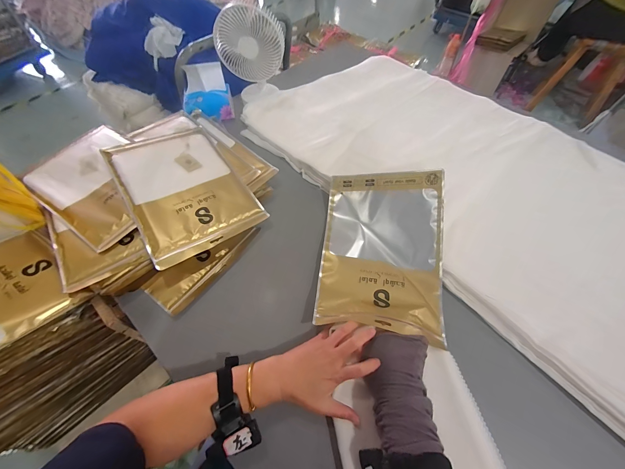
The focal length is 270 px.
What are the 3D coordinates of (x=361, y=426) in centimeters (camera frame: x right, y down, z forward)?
(7.3, 28.4, 40.0)

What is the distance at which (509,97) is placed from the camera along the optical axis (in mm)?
1982

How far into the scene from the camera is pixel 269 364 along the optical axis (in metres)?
0.406

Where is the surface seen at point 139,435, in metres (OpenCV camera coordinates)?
(-0.202, 0.234, 0.315)

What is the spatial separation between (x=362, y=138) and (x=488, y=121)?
37.9 centimetres

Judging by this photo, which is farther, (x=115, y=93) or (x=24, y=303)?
(x=115, y=93)

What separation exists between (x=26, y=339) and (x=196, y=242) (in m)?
0.316

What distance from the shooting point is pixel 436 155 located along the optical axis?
72.5 centimetres

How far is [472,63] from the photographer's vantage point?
1946 millimetres

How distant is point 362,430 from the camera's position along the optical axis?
1.297 ft

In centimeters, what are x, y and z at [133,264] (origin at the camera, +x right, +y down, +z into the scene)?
(-35.0, 5.9, 52.7)

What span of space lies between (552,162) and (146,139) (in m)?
1.046

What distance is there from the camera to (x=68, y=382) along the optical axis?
1.911ft

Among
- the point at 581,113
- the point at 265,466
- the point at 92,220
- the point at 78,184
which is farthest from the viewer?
the point at 581,113

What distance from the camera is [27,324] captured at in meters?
0.447

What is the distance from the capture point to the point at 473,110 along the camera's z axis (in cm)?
81.7

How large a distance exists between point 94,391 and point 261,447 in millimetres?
533

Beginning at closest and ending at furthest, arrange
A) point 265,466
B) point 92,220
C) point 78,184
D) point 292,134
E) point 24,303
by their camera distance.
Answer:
point 265,466, point 24,303, point 92,220, point 78,184, point 292,134

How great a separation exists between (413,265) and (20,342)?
0.724 meters

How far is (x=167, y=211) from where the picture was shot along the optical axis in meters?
0.565

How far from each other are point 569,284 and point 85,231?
37.30 inches

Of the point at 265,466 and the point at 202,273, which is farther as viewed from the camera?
the point at 202,273
